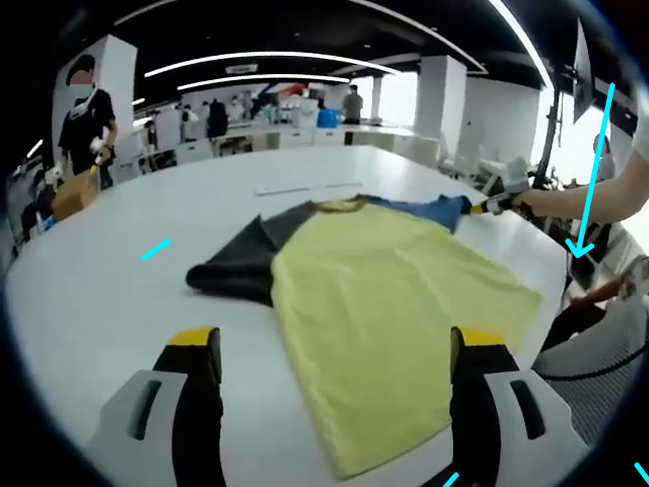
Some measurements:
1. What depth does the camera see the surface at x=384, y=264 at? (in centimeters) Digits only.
29.0
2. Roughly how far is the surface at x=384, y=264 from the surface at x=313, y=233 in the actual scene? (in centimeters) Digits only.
12.3
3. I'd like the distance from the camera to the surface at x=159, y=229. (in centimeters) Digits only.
34.0
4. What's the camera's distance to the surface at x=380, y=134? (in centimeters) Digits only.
275.5
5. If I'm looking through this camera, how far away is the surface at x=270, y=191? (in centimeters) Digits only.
50.4
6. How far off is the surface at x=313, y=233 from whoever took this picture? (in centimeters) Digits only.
34.3
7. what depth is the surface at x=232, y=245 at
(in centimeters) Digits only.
29.3
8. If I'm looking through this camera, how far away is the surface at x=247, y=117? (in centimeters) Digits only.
495.0
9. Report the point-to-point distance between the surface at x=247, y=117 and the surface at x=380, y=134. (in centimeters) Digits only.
421.9
